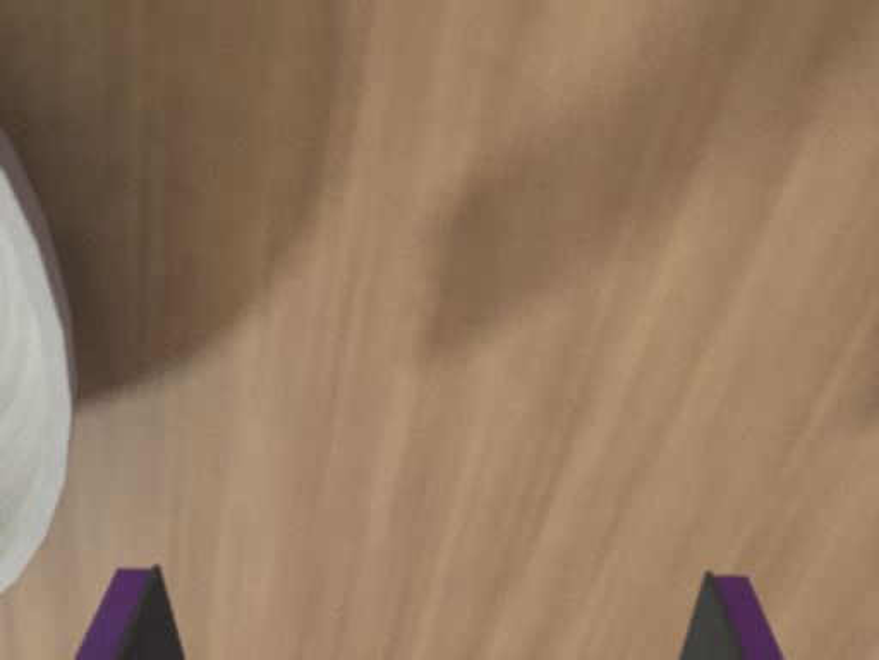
From fingertips to point <723, 272>, what's the distance? Answer in a sentence.
It measures 68 mm.

From fingertips to point <435, 387>, what's the distance? Answer in a sentence.
It measures 39 mm.

From fingertips to point <778, 311>, what's the distance? Answer in a sentence.
It measures 71 mm.

